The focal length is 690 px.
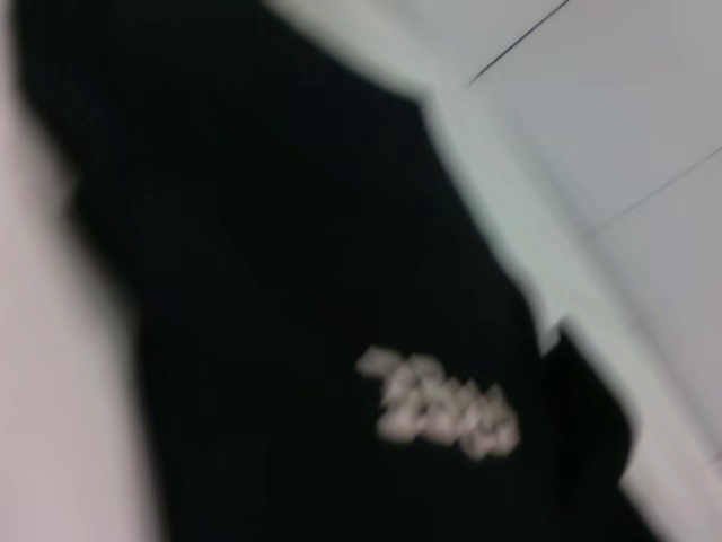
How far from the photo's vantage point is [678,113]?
106.8 cm

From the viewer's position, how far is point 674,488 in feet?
2.265

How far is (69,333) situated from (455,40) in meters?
1.064

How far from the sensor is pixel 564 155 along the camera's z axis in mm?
1169

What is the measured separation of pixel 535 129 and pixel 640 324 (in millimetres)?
393

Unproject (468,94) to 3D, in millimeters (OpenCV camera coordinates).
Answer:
(172, -270, 1026)

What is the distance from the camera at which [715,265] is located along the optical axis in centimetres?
99.9

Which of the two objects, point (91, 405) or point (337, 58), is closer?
point (91, 405)

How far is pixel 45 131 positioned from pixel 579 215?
38.36 inches

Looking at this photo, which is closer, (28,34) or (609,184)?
(28,34)

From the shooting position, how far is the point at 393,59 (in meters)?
0.816

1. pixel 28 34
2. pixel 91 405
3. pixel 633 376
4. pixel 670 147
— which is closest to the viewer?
pixel 91 405

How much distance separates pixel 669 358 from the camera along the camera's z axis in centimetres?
100.8

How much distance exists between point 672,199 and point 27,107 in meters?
0.978

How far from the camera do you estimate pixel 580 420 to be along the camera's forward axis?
1.926 ft

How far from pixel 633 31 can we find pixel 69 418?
44.85 inches

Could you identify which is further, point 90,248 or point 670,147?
point 670,147

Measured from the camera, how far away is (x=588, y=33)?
1169mm

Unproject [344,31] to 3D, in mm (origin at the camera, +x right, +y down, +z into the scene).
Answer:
(-9, -259, 732)

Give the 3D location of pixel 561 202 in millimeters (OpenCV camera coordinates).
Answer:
(328, -115, 1088)

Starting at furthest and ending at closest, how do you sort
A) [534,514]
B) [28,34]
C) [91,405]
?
[534,514] → [28,34] → [91,405]

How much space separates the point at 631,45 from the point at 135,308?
42.21 inches

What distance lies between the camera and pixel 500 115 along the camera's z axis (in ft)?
3.646
